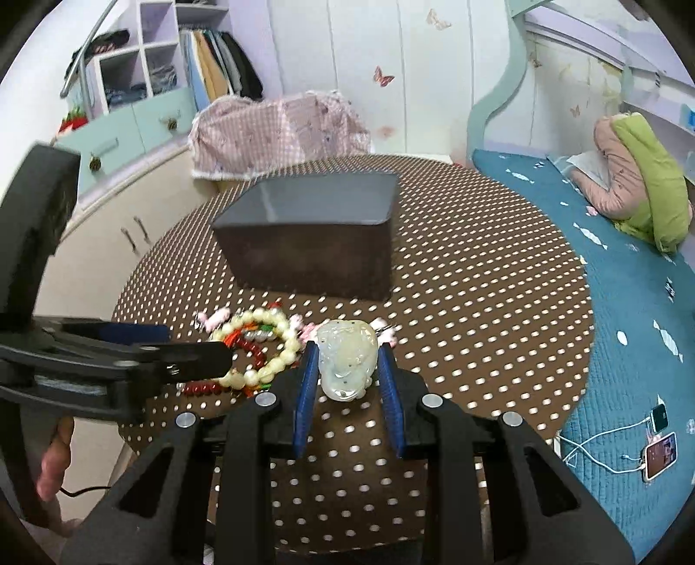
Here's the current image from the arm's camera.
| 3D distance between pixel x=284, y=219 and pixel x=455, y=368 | 0.149 meters |
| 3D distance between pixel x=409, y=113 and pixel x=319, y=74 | 0.588 meters |
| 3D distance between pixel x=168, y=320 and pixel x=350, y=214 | 0.197 meters |
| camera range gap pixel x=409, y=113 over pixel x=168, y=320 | 1.098 meters |
